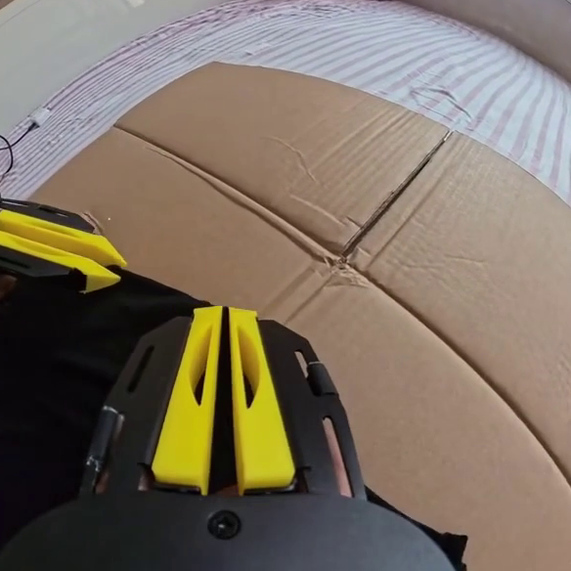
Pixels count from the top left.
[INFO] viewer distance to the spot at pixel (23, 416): 19.8cm
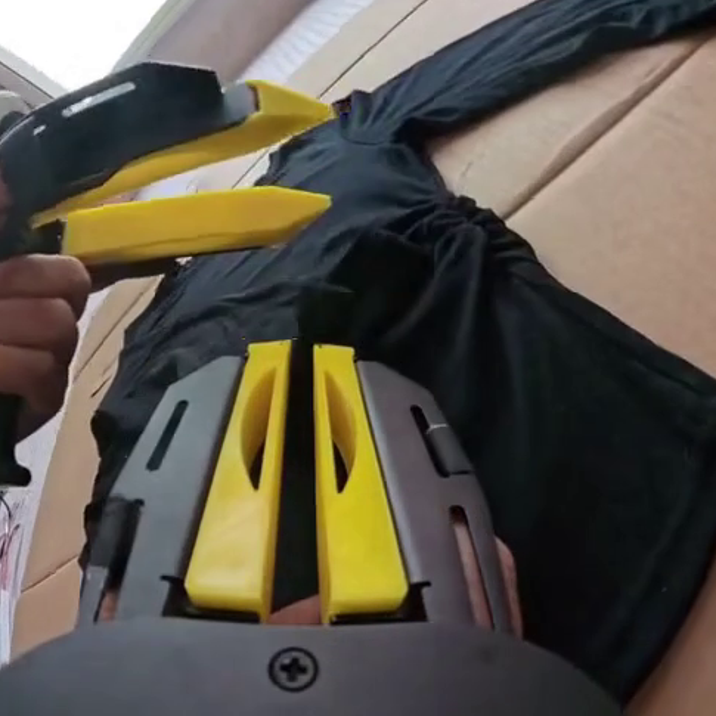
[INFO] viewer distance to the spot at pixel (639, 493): 14.3cm
